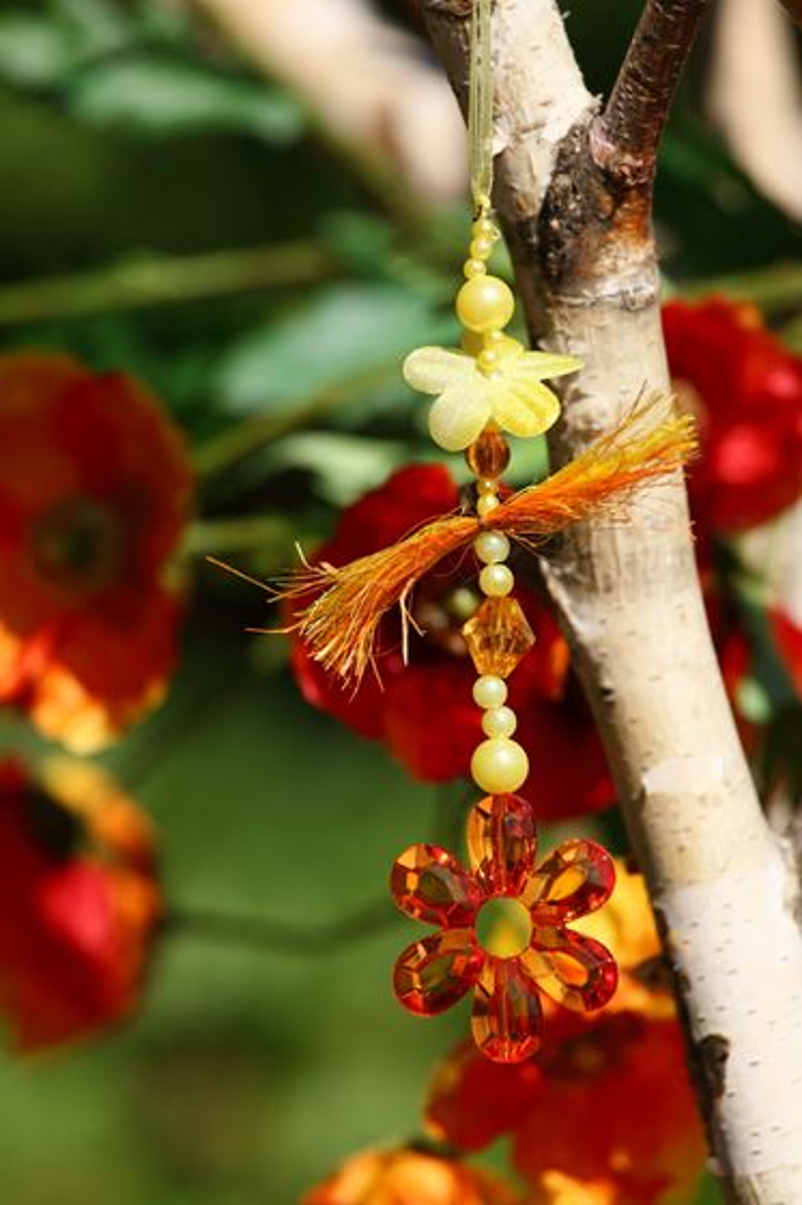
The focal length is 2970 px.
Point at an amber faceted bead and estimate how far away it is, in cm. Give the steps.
Pixel: (497, 635)
Edge pixels: (493, 672), (506, 597)
Apparent size = √((506 − 493)² + (672 − 597)²) = 76 px
True size ≈ 1.1 cm
Depth = focal length × true size ÷ apparent size = 2970 × 1.1 ÷ 76 = 43.0 cm
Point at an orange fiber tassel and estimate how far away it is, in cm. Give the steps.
Pixel: (519, 519)
Edge pixels: (287, 631), (691, 424)
Apparent size = √((691 − 287)² + (631 − 424)²) = 454 px
True size ≈ 6.3 cm
Depth = focal length × true size ÷ apparent size = 2970 × 6.3 ÷ 454 = 41.2 cm
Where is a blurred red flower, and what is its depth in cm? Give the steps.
Pixel: (448, 672)
Edge pixels: (345, 513), (568, 814)
Apparent size = √((568 − 345)² + (814 − 513)²) = 375 px
True size ≈ 6.0 cm
Depth = focal length × true size ÷ apparent size = 2970 × 6.0 ÷ 375 = 47.5 cm
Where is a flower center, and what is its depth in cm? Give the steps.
Pixel: (80, 543)
Edge pixels: (50, 511), (112, 579)
Apparent size = √((112 − 50)² + (579 − 511)²) = 92 px
True size ≈ 1.9 cm
Depth = focal length × true size ÷ apparent size = 2970 × 1.9 ÷ 92 = 61.3 cm
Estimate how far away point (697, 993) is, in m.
0.439
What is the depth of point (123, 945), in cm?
71.4
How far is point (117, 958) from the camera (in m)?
0.715
